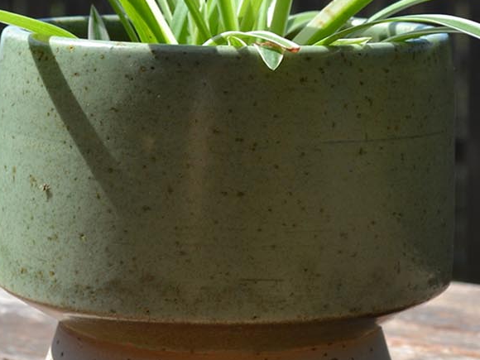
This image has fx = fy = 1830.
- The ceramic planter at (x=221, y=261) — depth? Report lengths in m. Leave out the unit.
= 0.594
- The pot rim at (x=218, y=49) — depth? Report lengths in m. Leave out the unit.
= 0.589
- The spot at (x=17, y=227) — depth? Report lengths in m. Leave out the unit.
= 0.630
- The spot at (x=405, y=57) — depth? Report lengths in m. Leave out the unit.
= 0.613
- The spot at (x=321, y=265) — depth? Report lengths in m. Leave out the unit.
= 0.599
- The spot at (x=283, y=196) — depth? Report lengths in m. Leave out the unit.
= 0.595
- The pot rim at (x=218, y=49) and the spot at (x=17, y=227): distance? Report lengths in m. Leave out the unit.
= 0.100
